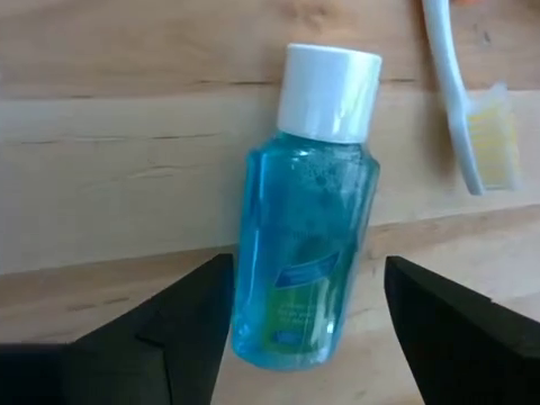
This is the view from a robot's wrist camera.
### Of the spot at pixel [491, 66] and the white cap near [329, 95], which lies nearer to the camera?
the white cap near [329, 95]

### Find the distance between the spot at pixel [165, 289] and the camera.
81 millimetres

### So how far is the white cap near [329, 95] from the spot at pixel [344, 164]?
16 millimetres

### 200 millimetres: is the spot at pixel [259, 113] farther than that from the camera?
no

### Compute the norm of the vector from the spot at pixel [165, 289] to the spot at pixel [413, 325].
59 millimetres

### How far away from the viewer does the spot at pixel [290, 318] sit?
94 millimetres

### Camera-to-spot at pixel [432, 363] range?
79 millimetres

